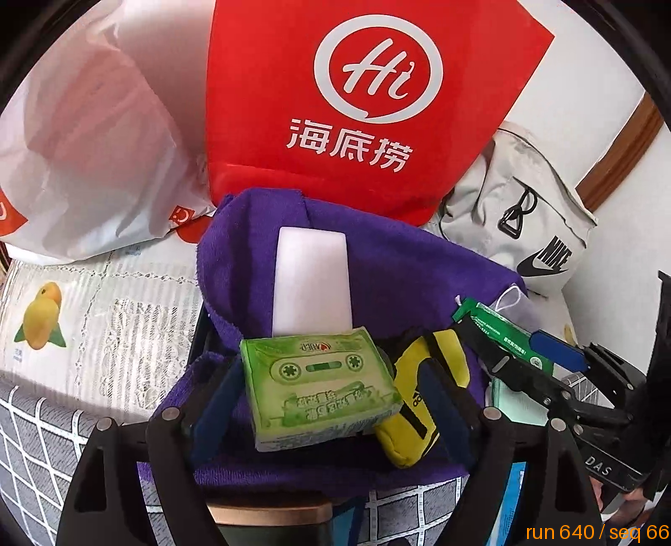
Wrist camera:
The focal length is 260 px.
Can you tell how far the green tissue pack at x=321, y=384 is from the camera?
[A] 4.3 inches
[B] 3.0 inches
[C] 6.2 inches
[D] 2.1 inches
[A] 4.3 inches
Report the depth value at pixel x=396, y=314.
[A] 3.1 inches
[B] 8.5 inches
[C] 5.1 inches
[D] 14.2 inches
[B] 8.5 inches
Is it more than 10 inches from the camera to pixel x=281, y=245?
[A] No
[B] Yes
[A] No
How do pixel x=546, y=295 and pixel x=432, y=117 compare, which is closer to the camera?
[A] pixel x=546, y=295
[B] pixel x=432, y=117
[B] pixel x=432, y=117
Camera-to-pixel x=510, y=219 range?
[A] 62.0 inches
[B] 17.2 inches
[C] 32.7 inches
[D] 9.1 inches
[D] 9.1 inches
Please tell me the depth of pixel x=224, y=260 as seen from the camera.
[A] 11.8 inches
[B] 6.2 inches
[B] 6.2 inches
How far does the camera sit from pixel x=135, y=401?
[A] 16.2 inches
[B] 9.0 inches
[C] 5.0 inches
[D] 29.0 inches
[C] 5.0 inches
